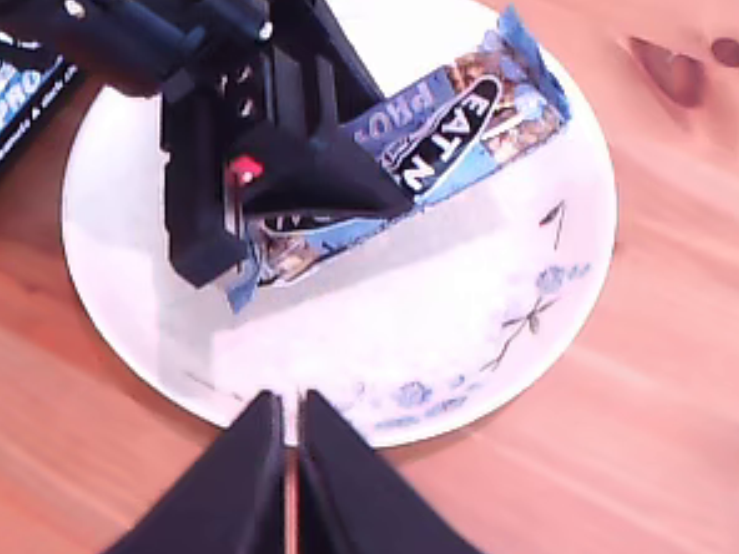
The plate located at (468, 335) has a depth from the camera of 399 mm.
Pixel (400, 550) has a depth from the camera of 94 mm.
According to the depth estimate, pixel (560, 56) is 467 mm from the camera.
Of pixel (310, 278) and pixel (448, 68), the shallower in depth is pixel (448, 68).
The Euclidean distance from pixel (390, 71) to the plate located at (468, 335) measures 115 mm.
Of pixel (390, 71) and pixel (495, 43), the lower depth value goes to pixel (495, 43).
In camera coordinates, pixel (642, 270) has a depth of 424 mm.
